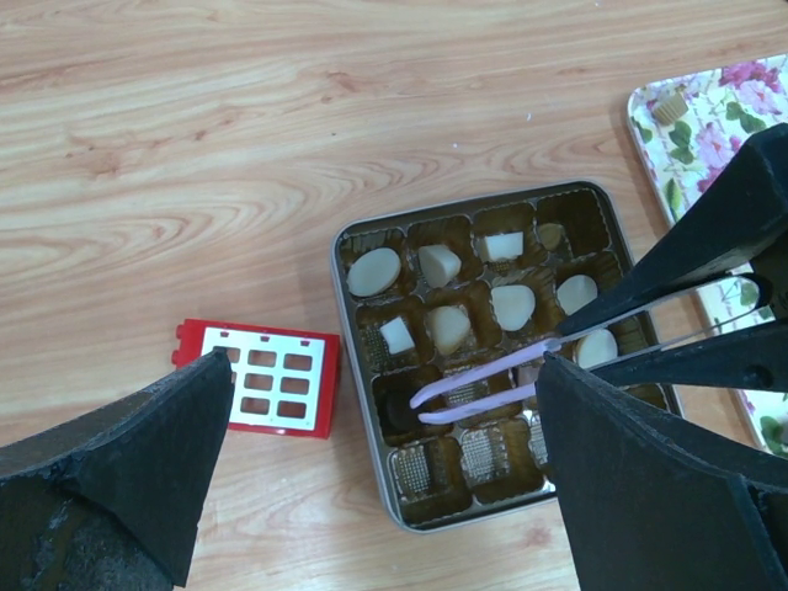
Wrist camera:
the flowered tray at [754, 95] side relative to gripper (left/right): right
measured depth of the flowered tray at [754, 95] (centimetres): 42.7
